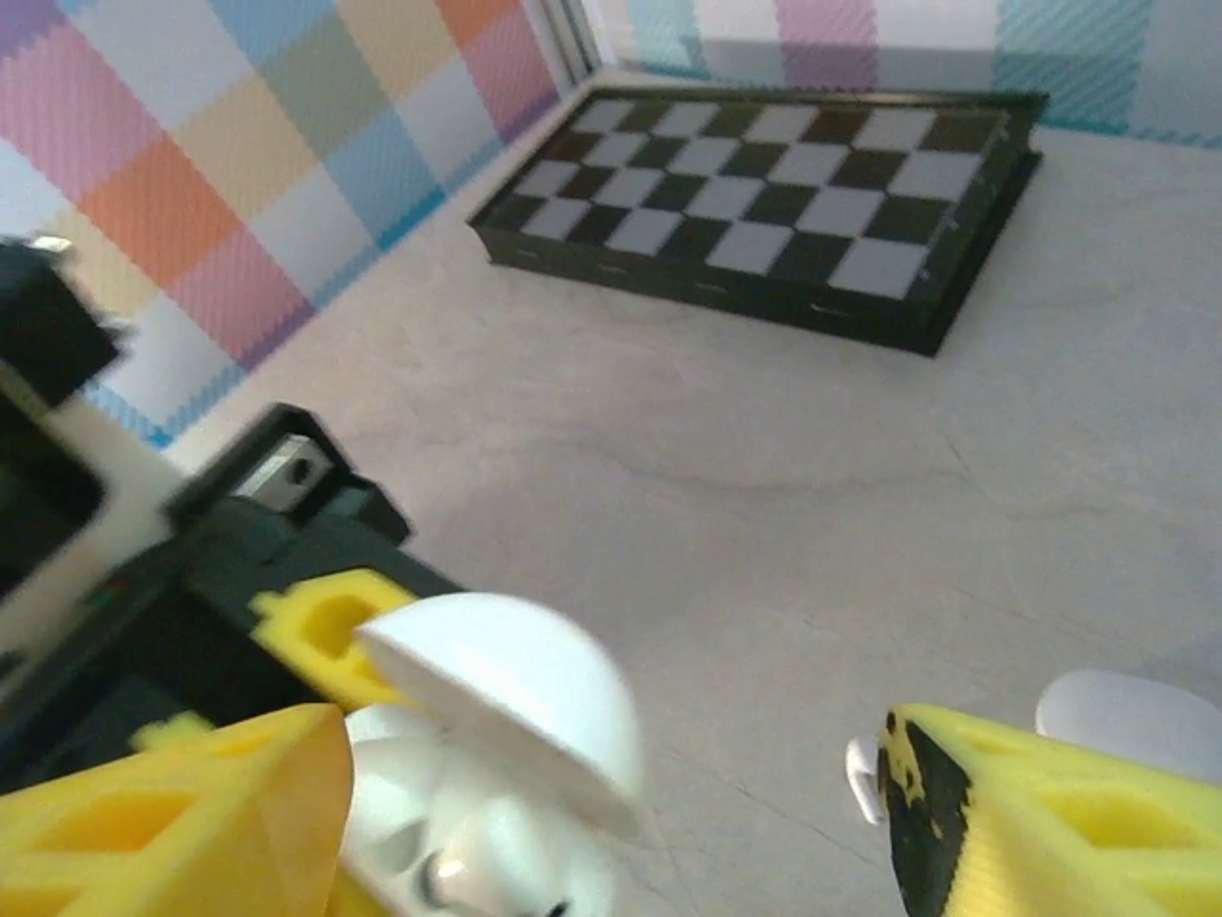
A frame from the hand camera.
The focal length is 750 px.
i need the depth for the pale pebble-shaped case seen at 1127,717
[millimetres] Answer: 261 millimetres
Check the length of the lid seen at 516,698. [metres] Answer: 0.038 metres
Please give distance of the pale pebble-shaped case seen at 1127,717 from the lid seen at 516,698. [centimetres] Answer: 26.7 centimetres
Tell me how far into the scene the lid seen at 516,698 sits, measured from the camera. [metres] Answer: 0.089 metres
